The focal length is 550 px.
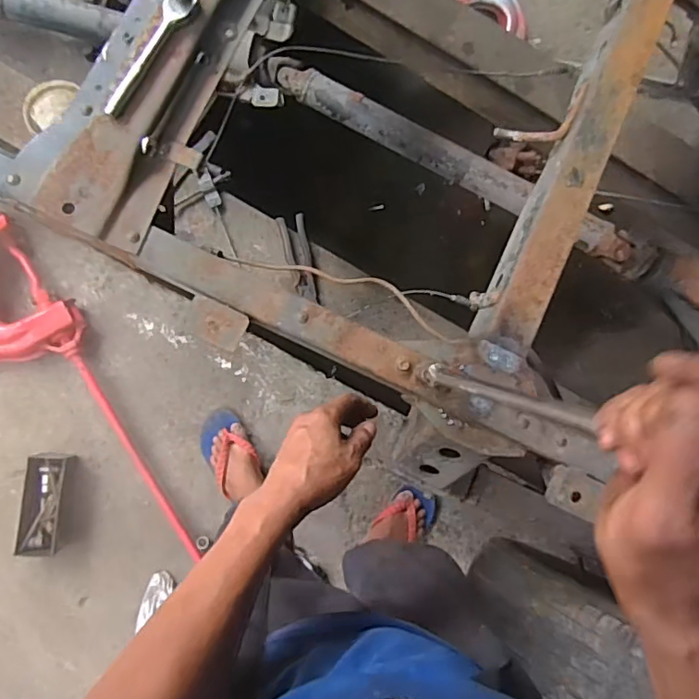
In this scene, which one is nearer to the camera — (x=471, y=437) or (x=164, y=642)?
(x=164, y=642)

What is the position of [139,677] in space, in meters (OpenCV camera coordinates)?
(-0.125, 0.194, 0.341)

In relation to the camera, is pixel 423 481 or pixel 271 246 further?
pixel 271 246

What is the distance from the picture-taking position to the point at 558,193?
72.9 centimetres

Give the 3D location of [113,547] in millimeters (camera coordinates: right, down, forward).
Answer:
(-511, 426, 1221)

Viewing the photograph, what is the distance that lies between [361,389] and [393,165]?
0.611 m

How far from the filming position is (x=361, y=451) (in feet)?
1.685

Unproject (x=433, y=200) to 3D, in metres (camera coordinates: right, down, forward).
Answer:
(0.227, -0.407, 1.478)

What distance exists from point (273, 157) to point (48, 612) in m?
1.161

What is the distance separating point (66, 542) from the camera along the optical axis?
3.901 ft

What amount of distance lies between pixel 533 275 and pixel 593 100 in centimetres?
26.4

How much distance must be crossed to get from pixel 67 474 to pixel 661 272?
1251mm

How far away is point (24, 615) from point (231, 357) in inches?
26.53

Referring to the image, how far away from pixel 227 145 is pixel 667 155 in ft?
3.399

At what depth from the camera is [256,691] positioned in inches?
17.80

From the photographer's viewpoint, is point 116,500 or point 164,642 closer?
point 164,642

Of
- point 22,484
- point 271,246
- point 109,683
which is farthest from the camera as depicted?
point 22,484

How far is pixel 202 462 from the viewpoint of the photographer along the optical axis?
4.079 feet

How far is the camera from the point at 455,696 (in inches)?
14.95

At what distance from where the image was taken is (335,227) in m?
1.507

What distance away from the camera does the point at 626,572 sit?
26.7cm

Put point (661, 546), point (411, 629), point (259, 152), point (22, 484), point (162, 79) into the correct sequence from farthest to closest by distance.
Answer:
point (259, 152), point (22, 484), point (162, 79), point (411, 629), point (661, 546)

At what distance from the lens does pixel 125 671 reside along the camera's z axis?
0.342m
